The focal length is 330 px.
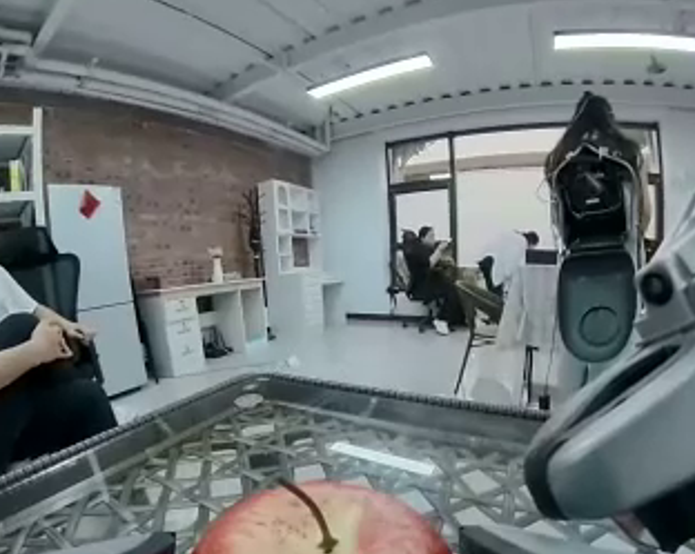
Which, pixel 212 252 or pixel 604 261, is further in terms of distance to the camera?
pixel 212 252

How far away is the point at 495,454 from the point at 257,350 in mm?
3378

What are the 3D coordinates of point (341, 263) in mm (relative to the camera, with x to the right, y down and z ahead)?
(-84, -208, 5240)

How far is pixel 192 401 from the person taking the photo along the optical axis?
0.320m

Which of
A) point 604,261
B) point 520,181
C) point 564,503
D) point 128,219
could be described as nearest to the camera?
point 564,503

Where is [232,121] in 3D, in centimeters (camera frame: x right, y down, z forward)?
(-122.5, -177.6, 365.2)

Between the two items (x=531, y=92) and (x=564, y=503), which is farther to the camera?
(x=531, y=92)

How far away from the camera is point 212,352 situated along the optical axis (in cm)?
317.1

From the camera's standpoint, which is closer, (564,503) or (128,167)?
(564,503)

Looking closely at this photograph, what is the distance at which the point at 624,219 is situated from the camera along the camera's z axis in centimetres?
114.7

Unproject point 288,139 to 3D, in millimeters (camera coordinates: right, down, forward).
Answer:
(-731, -1800, 4367)

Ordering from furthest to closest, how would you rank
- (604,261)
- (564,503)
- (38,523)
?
(604,261), (38,523), (564,503)

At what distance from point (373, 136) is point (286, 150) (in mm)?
1257

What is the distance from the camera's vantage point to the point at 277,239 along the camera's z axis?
4.248 m

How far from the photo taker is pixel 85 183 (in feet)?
7.974

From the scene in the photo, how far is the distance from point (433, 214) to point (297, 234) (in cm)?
192.2

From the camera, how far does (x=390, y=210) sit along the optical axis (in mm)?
5027

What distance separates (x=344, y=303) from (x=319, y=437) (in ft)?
16.330

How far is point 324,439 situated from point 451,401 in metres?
0.128

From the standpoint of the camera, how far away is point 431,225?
16.049 feet

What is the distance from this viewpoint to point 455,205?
15.526ft

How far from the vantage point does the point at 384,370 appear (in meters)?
2.700

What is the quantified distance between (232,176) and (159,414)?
4096 mm
